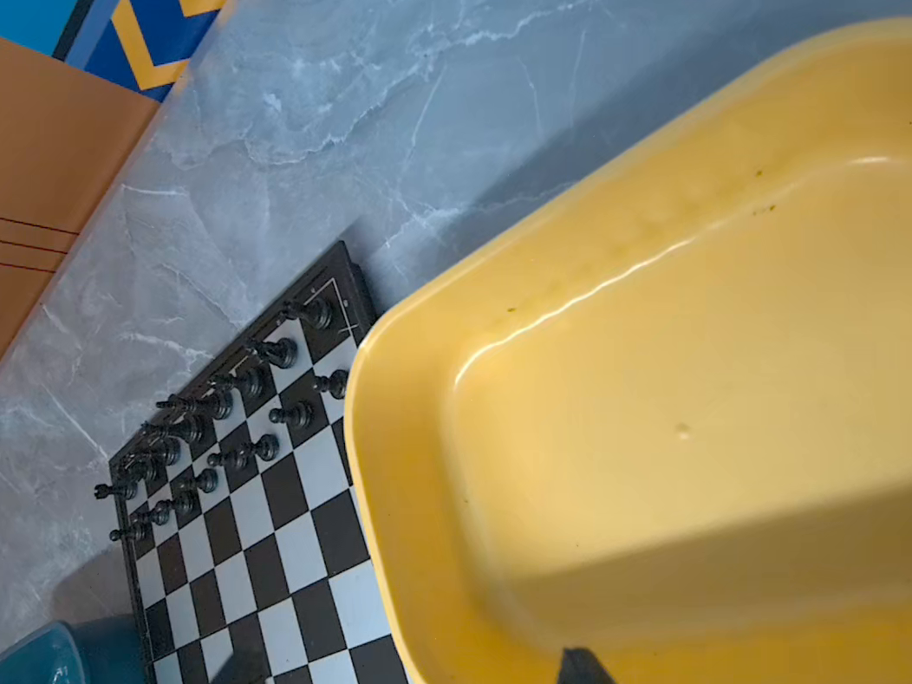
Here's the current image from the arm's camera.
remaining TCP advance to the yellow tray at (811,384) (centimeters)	11.6
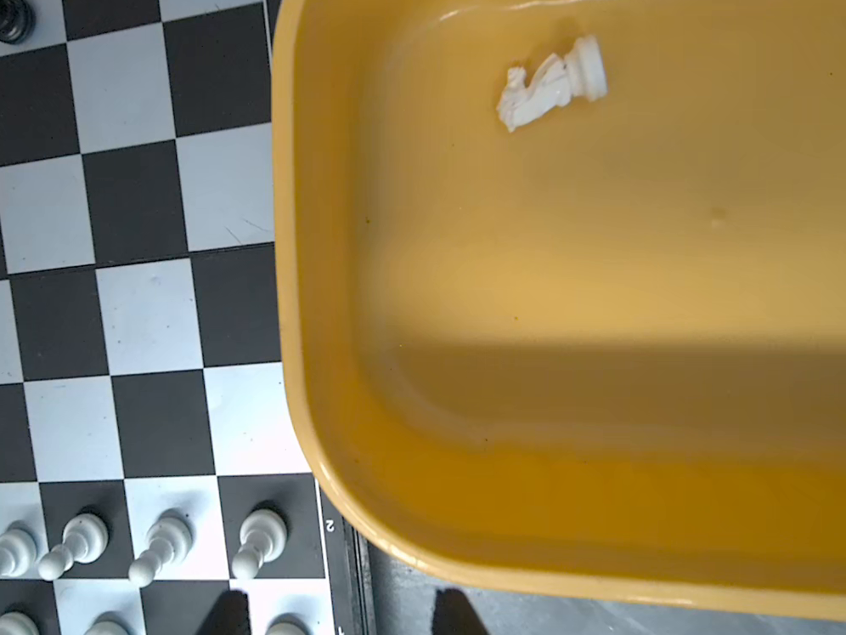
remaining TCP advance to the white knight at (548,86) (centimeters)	11.9
